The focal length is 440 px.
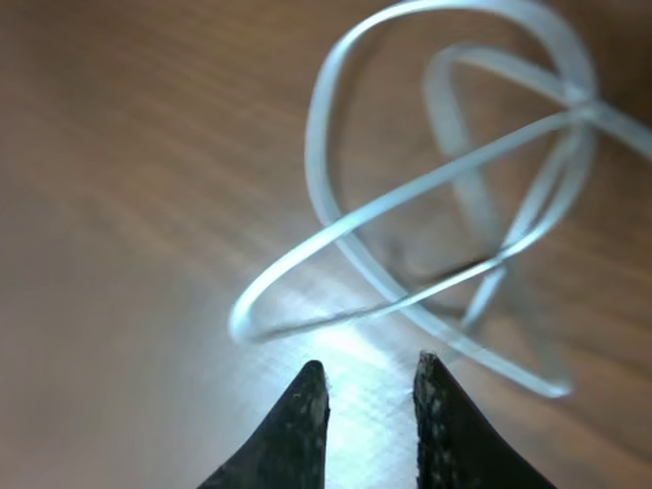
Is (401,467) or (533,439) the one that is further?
(401,467)

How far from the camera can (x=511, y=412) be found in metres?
0.17

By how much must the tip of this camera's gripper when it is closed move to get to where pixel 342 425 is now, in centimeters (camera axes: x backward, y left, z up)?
(-10.6, -0.1, -4.8)

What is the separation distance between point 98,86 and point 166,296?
107 mm

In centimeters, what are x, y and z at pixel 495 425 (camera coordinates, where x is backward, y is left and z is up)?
(-17.3, -6.9, -7.3)

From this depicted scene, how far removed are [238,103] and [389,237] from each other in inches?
3.43

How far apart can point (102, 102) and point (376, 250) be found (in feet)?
0.50

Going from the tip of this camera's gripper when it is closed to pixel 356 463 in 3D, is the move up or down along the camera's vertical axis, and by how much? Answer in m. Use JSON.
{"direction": "down", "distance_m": 0.066}

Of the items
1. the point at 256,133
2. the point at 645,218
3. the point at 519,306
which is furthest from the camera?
the point at 256,133

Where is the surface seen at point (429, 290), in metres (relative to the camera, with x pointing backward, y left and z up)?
(-0.174, -0.042, -0.018)

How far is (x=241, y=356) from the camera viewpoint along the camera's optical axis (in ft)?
0.71

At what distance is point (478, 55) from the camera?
0.15 meters

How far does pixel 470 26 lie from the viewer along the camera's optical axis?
152mm

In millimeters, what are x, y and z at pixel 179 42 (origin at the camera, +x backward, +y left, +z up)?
(-199, 64, 89)

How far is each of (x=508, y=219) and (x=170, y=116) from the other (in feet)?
0.51

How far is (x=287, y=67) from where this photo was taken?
0.18 m

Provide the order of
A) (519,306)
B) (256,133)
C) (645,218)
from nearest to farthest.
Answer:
(645,218), (519,306), (256,133)

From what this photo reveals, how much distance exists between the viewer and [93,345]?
0.26 meters

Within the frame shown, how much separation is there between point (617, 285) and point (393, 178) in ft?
0.29

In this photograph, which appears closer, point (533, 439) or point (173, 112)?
point (533, 439)

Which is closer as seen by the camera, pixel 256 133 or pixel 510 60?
pixel 510 60

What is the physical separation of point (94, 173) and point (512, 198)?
0.658 feet

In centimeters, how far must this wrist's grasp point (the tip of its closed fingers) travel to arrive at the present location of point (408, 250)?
9.0

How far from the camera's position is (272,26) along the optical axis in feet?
0.59

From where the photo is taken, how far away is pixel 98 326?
250 millimetres

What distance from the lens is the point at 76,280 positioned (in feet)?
0.82

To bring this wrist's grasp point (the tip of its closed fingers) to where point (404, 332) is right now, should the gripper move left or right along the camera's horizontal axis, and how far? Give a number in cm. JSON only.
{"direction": "right", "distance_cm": 2.5}
